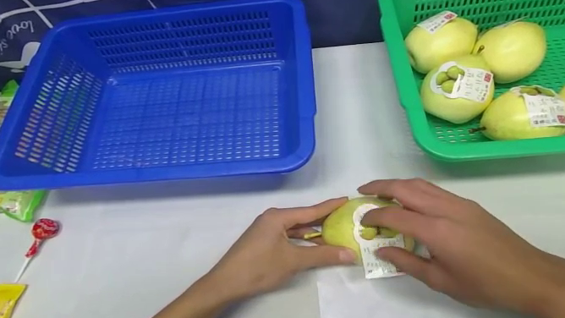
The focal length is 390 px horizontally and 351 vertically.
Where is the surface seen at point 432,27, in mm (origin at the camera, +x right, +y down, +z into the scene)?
(179, -175, 447)

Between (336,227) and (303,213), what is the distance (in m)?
0.03

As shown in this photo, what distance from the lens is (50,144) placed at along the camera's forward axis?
1.567ft

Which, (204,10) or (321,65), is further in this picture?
(321,65)

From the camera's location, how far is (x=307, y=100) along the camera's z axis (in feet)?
1.29

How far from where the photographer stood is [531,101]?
379 millimetres

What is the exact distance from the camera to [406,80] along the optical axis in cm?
38.4

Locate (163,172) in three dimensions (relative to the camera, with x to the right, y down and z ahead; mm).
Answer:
(-113, 13, 373)

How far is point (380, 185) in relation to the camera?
0.33m

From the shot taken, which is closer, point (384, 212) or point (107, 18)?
point (384, 212)

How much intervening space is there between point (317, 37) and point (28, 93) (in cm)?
37.4

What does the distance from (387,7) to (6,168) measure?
46.0 cm

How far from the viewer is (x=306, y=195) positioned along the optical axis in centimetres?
45.7

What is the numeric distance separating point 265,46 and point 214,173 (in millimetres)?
252

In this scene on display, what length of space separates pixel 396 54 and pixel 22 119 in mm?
428

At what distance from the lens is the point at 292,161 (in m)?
0.36

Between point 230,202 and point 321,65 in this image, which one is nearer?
point 230,202

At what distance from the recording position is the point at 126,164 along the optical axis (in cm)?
51.0

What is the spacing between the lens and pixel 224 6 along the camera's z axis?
48.8 cm

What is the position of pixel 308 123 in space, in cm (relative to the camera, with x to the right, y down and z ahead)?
(2.6, -4.0, 38.3)

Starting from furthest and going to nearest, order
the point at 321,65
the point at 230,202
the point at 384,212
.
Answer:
the point at 321,65 → the point at 230,202 → the point at 384,212

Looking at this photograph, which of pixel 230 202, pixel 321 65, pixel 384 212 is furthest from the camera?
pixel 321 65

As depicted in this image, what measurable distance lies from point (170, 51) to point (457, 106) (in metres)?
0.39
